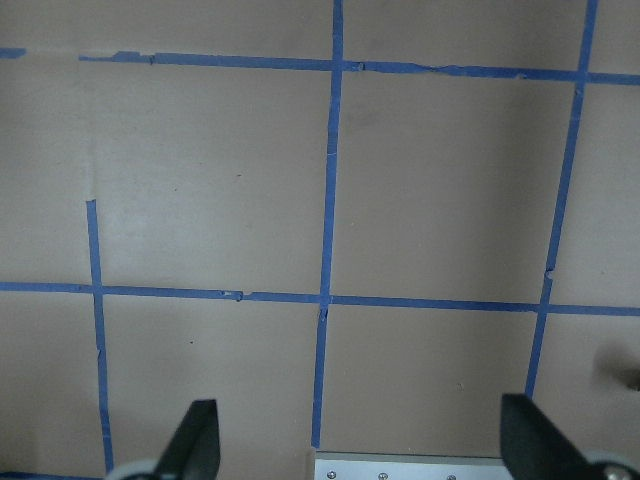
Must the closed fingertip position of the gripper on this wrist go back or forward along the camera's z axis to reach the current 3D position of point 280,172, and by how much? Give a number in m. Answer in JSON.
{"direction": "forward", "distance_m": 0.315}

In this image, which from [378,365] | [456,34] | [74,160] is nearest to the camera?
[456,34]

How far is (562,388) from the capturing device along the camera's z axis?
1.738 feet

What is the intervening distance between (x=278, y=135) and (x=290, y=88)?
47 millimetres

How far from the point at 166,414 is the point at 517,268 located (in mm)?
428

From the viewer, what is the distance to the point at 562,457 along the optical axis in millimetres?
110

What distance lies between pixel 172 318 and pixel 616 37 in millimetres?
533

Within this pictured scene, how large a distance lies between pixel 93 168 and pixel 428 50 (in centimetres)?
35.5

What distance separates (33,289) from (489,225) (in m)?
0.495

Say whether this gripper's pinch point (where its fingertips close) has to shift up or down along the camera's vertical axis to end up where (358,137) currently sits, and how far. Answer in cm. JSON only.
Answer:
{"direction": "up", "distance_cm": 16.1}

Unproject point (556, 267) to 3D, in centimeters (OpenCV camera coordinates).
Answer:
(25.0, 2.9, 49.7)

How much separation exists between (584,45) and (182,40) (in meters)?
0.387

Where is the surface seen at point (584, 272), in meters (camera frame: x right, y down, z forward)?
(0.281, 0.035, 0.498)

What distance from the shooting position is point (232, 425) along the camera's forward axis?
54.3cm

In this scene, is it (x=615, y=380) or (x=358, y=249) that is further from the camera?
(x=615, y=380)

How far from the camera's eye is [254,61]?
45.1 centimetres

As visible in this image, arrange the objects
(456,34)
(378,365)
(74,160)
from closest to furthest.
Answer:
(456,34) → (74,160) → (378,365)

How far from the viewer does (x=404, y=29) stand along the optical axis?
0.443 meters

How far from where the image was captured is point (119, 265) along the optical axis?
499 millimetres

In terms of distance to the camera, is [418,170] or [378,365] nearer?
[418,170]

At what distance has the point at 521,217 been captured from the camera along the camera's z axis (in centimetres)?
48.4

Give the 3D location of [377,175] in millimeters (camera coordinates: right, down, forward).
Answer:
(57, -66, 475)

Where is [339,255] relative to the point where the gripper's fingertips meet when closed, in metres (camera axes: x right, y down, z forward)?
(0.007, -0.041, 0.335)

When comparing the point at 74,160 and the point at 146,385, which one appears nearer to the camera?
the point at 74,160

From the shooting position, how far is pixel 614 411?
21.10 inches

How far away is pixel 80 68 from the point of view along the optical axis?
45.3 cm

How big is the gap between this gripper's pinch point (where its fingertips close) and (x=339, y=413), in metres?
0.405
